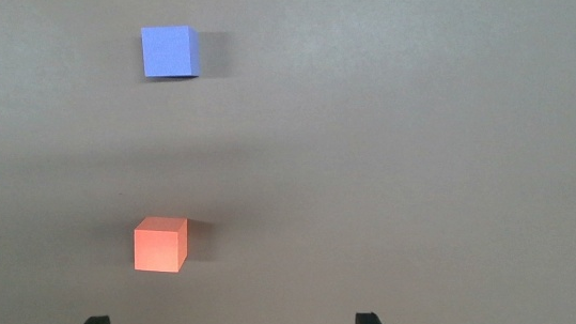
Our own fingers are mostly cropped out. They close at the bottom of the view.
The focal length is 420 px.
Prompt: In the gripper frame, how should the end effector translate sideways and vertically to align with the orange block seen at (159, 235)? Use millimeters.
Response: left: 125 millimeters, down: 77 millimeters

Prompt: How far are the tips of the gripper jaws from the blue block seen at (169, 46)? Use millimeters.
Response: 426 millimeters

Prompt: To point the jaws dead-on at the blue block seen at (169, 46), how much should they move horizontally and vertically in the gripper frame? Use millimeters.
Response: left: 100 millimeters, up: 173 millimeters

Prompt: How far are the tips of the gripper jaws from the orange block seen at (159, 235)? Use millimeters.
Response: 428 millimeters

